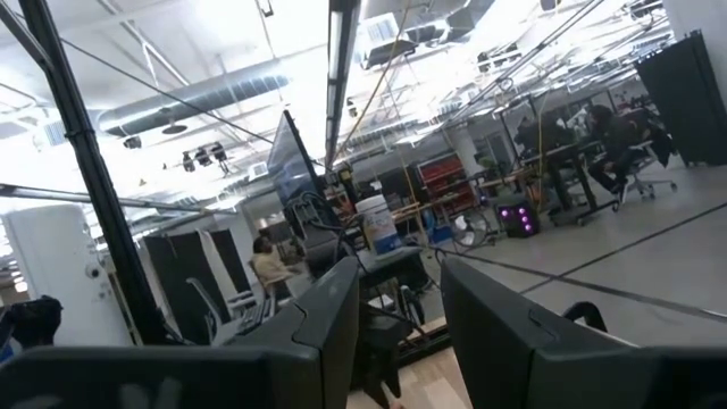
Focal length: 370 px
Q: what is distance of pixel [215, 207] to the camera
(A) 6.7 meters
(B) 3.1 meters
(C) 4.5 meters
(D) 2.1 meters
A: (C) 4.5 meters
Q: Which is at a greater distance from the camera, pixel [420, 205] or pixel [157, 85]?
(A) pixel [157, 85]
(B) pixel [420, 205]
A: (B) pixel [420, 205]
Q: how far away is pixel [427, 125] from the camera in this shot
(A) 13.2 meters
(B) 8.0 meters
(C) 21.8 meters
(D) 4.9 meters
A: (D) 4.9 meters
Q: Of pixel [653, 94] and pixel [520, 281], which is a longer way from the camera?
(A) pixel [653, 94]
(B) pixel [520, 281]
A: (A) pixel [653, 94]
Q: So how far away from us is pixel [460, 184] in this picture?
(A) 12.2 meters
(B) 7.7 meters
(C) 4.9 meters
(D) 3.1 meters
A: (C) 4.9 meters
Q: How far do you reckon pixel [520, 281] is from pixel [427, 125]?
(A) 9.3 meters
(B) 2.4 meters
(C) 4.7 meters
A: (B) 2.4 meters
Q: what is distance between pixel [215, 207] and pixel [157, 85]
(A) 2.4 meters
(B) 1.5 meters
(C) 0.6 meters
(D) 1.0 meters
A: (B) 1.5 meters
